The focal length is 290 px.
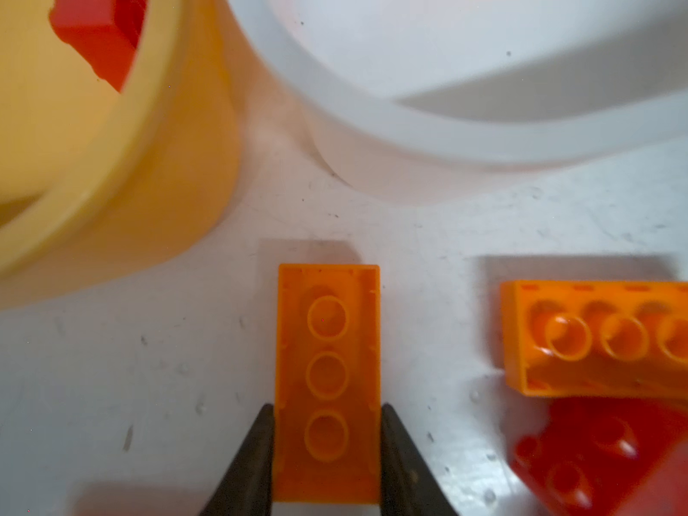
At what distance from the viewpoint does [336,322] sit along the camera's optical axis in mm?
85

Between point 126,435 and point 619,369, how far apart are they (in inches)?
6.53

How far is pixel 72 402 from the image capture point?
0.336 ft

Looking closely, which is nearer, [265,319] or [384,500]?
[384,500]

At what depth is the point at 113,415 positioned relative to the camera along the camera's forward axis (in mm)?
102

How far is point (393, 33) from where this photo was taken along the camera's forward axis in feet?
0.375

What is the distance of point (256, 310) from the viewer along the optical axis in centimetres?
10.6

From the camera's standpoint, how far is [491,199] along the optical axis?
0.362 feet

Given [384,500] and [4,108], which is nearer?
[384,500]

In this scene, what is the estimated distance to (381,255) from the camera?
108 mm

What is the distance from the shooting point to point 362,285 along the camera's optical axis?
0.087m

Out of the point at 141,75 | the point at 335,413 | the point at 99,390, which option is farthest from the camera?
the point at 99,390

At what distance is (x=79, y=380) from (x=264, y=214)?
0.090 m

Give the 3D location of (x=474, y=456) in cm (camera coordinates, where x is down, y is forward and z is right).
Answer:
(6.2, 10.1, 4.3)

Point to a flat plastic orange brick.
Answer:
(327, 357)

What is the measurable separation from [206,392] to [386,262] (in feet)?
0.258

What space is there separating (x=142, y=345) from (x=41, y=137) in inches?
3.63

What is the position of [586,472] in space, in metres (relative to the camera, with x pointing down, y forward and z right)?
(0.051, 0.079, 0.062)

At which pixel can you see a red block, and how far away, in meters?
(629,456), 0.076 meters
